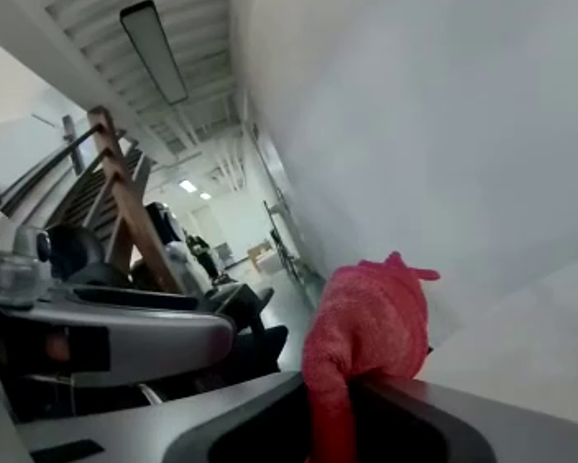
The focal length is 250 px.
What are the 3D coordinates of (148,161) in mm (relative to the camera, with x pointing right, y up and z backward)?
(-1883, 925, -3140)

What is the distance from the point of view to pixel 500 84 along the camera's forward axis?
292mm

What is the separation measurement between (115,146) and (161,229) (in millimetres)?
1334

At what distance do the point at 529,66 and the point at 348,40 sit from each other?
0.533 meters

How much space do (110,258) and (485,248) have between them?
1968 mm

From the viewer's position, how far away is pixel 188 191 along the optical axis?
4436mm

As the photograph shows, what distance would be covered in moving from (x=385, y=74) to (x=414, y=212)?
407mm

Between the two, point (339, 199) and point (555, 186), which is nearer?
point (555, 186)

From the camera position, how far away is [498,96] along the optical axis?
0.304 metres

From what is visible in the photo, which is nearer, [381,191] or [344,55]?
[344,55]

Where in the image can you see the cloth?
(368, 314)

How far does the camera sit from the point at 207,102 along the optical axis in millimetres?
2610

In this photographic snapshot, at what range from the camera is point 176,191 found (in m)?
4.441

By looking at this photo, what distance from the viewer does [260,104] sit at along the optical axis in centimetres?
195.4

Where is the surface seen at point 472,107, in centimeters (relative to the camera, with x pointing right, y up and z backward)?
(34.0, 24.9, -36.7)

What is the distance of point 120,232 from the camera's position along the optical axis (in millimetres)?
1726

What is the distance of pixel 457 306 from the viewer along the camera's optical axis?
649mm

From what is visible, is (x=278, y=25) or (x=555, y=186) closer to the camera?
(x=555, y=186)
